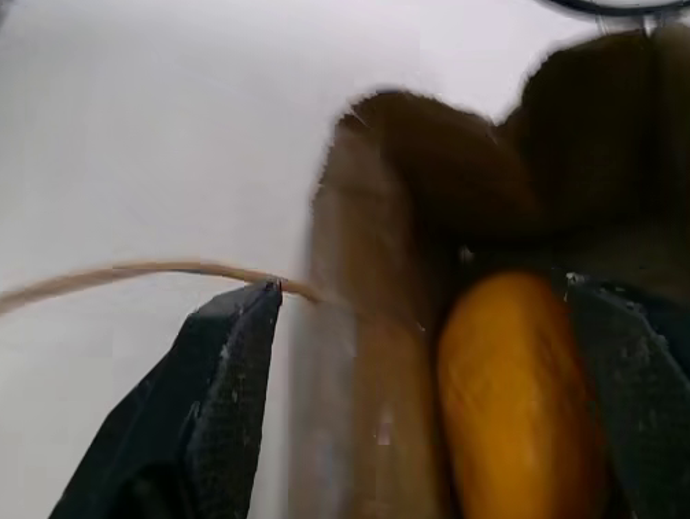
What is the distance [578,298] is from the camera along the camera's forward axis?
96mm

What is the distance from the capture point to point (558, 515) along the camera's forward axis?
13.4 cm

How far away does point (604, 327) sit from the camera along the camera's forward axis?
8.6cm

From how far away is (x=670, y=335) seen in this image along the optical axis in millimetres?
71

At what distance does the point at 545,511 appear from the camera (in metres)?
0.134

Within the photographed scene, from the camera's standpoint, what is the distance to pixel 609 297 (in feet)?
0.278

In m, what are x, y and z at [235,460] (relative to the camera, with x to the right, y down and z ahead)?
(-0.015, 0.028, 0.076)

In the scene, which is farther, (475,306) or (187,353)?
(475,306)

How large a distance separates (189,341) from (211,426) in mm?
13

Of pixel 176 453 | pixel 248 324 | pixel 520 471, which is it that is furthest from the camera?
pixel 520 471

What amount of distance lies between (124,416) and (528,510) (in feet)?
0.359

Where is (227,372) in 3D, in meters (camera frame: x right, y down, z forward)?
(-0.015, 0.015, 0.072)

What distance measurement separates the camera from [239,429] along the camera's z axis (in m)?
0.078

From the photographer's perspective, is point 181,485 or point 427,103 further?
point 427,103

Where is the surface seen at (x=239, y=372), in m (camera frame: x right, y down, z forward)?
(-0.015, 0.016, 0.077)

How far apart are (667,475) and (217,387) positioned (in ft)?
0.192

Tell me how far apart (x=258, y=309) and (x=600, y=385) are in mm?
57

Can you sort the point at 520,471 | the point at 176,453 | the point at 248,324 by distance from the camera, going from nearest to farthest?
the point at 176,453, the point at 248,324, the point at 520,471

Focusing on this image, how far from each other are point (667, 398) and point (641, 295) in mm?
19

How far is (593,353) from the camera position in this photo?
0.090 metres

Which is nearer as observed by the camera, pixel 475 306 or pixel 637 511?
pixel 637 511

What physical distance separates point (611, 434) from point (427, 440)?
7.3cm

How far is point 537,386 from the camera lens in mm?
141
